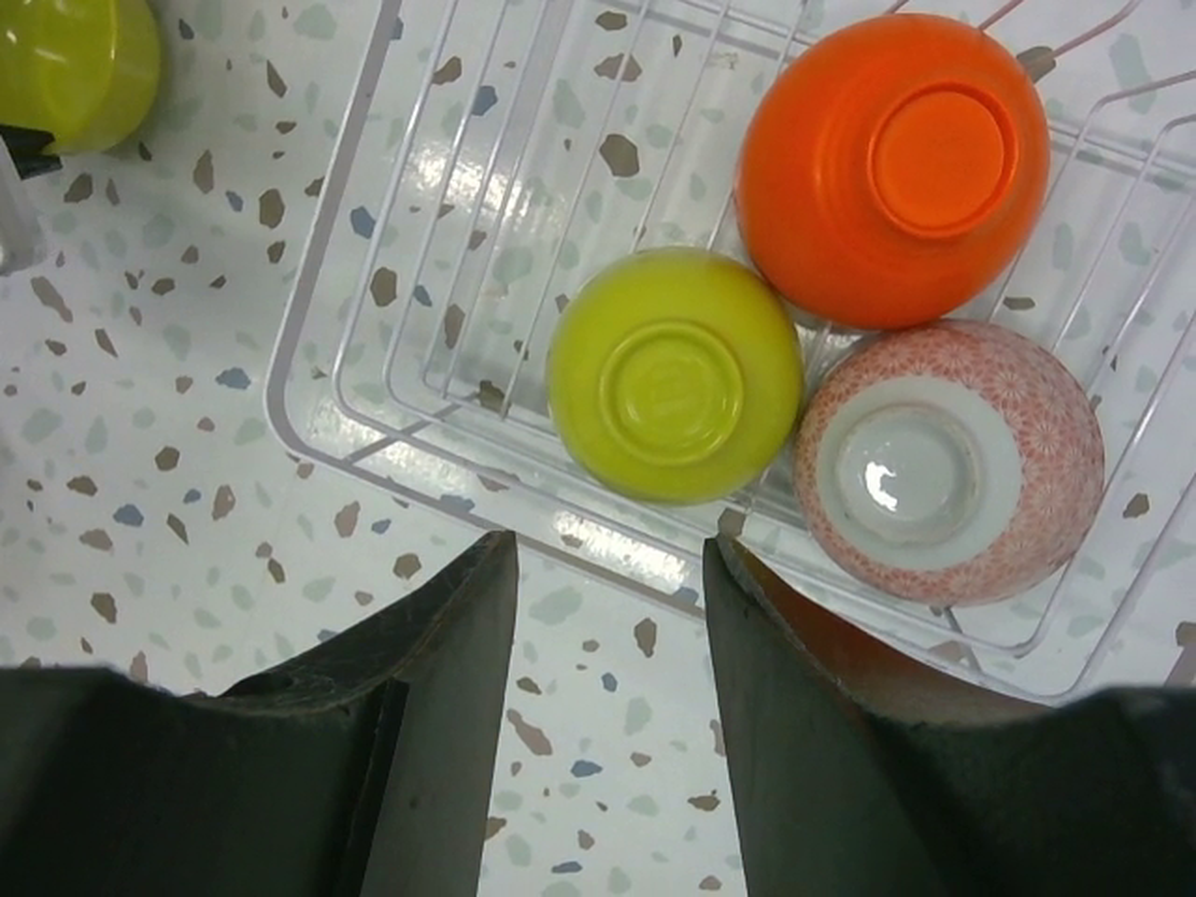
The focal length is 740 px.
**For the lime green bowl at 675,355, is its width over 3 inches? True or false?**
true

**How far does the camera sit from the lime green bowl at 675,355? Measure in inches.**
10.4 inches

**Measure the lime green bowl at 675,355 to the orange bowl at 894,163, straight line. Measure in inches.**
3.7 inches

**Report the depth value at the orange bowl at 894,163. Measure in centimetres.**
23.1 centimetres

